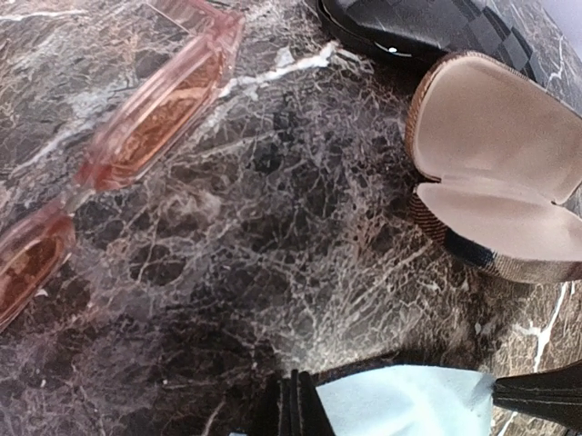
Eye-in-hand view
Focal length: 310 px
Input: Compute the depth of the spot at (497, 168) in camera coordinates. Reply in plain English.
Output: From the lens, the spot at (497, 168) is about 137 mm away.
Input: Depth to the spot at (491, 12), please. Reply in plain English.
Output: The distance between the lens and the spot at (491, 12) is 125 mm.
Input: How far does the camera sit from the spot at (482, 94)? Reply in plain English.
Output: In camera coordinates, the spot at (482, 94) has a depth of 106 mm.
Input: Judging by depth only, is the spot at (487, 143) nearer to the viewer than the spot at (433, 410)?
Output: Nope.
